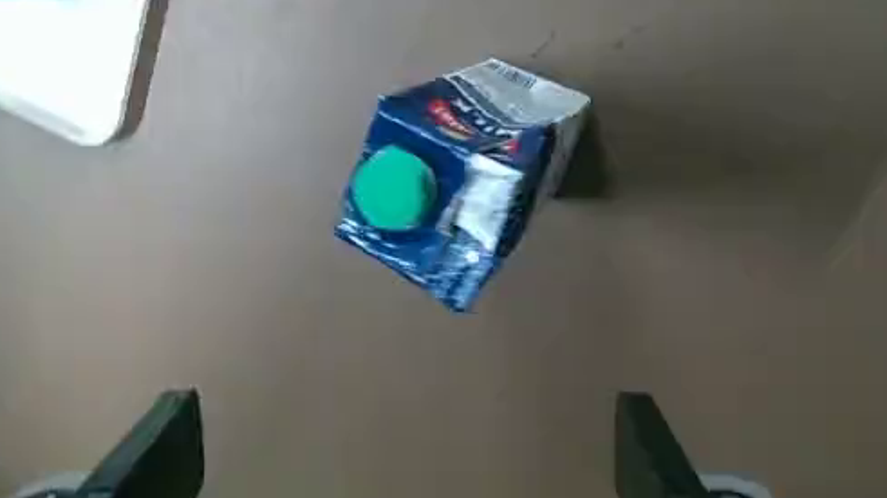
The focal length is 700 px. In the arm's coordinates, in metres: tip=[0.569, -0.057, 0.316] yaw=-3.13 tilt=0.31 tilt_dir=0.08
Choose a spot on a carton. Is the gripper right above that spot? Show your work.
Carton: pixel (457, 183)
Spot straight below the gripper: (588, 175)
Gap right in the picture: about -0.030 m
Gap up in the picture: about 0.026 m
Picture right, in the arm's axes = (cos(yaw), sin(yaw)) = (cos(-3.13), sin(-3.13)) = (-1.000, -0.012)
Picture up, in the arm's axes = (-sin(yaw), cos(yaw)) = (0.012, -1.000)
Move = gap right * picture right + gap up * picture up = -0.030 * (-1.000, -0.012) + 0.026 * (0.012, -1.000) = (0.030, -0.026) m
New position = tip + move = (0.569, -0.057) + (0.030, -0.026) = (0.599, -0.083) m
Distance to move = sqrt(0.030^2 + (-0.026)^2) = 0.040 m
Lined up (within 0.02 m)? 0.040 >= 0.02, so no
